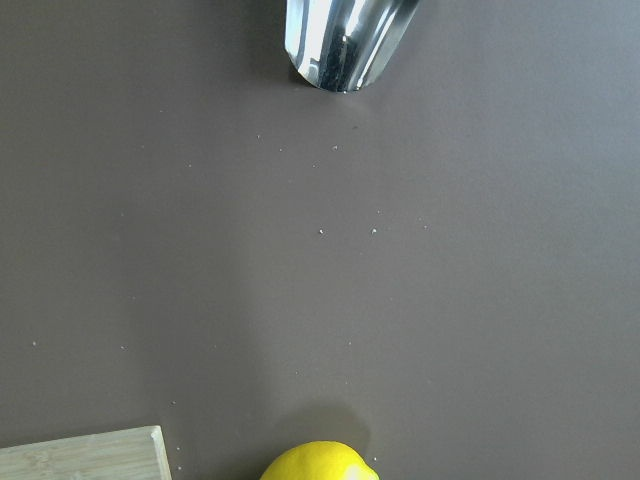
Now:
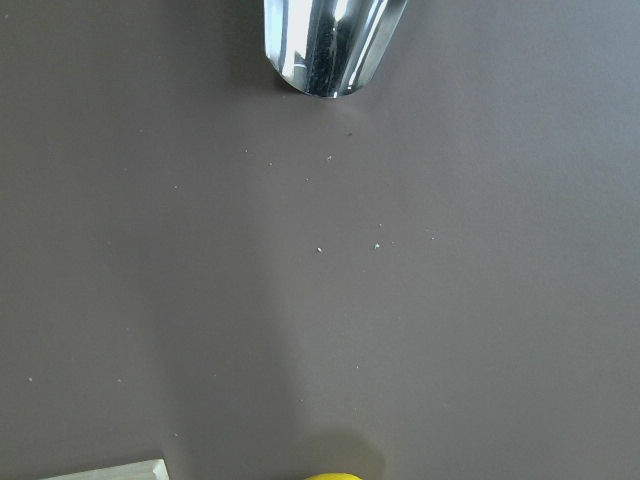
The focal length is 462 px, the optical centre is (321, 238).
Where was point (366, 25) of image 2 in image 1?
[376, 32]
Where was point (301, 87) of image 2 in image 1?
[314, 81]
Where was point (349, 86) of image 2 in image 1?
[358, 83]
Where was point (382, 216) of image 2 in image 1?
[380, 204]
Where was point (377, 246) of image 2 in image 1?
[374, 231]
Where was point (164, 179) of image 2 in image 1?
[180, 158]
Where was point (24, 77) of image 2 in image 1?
[53, 54]
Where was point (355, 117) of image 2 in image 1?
[361, 112]
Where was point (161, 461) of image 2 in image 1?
[158, 427]
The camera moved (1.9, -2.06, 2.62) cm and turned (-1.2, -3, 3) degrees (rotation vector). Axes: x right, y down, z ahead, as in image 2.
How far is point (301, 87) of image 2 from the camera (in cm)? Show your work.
Match in image 1: (314, 81)
Lens distortion: small
Without the rotation = (314, 81) rotated by (1.2, 3, -3) degrees = (330, 70)
Parallax in x = 330 - 301 = 29 px
Pixels from centre = 330 - 321 = 9 px
Depth = (focal length * move right - pixels from centre * move ahead) / parallax = (462 * 1.9 - 9 * 2.62) / 29 = (877.8 - 23.58) / 29 = 854.22 / 29 = 29.5 cm
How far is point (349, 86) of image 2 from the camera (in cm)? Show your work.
Match in image 1: (358, 83)
Lens distortion: small
Without the rotation = (358, 83) rotated by (1.2, 3, -3) degrees = (374, 69)
Parallax in x = 374 - 349 = 25 px
Pixels from centre = 374 - 321 = 53 px
Depth = (focal length * move right - pixels from centre * move ahead) / parallax = (462 * 1.9 - 53 * 2.62) / 25 = (877.8 - 138.86) / 25 = 738.94 / 25 = 29.6 cm
